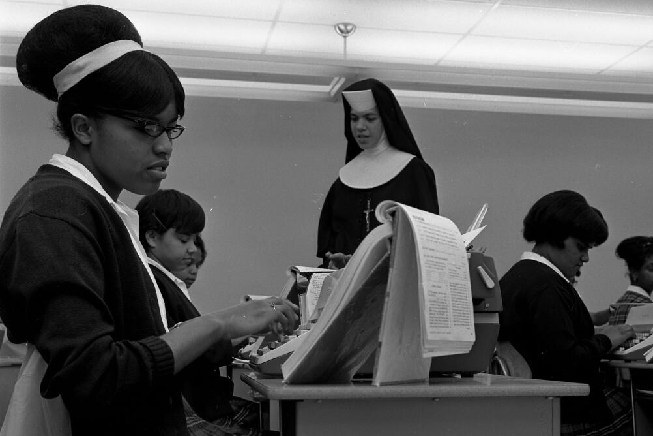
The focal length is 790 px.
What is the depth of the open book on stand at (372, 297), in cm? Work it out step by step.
Opposite edges: (294, 351), (471, 349)
Physical size ≈ 27.5 cm
Size in the image = √((471 − 294)² + (351 − 349)²) = 177 px
Depth = focal length × physical size / size in the image = 790 × 27.5 / 177 = 122.7 cm
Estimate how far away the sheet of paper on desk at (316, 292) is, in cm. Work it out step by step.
Opposite edges: (330, 269), (306, 321)
Physical size ≈ 15.1 cm
Size in the image = √((330 − 306)² + (321 − 269)²) = 57 px
Depth = focal length × physical size / size in the image = 790 × 15.1 / 57 = 209.3 cm
